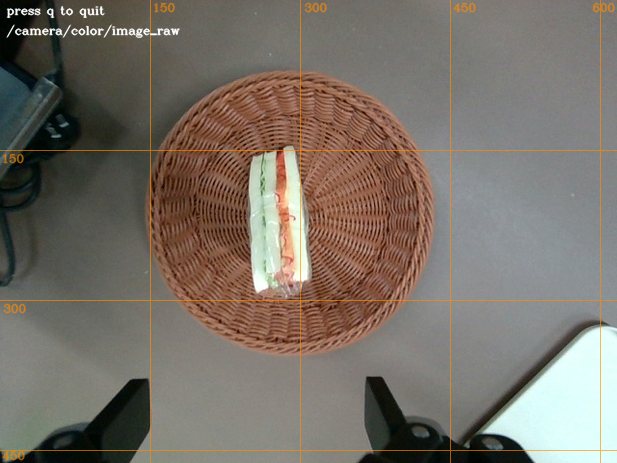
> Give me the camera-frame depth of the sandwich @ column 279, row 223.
Approx. 33.3 centimetres
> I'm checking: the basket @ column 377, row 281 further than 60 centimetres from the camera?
No
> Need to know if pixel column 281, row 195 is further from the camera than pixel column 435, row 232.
No
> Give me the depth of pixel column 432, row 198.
Approx. 36.5 centimetres
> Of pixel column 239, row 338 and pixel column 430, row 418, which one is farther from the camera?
Pixel column 430, row 418
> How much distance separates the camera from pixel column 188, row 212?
Approx. 41.6 centimetres
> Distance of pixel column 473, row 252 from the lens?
Approx. 43.7 centimetres
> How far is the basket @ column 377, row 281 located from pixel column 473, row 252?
Approx. 12.3 centimetres
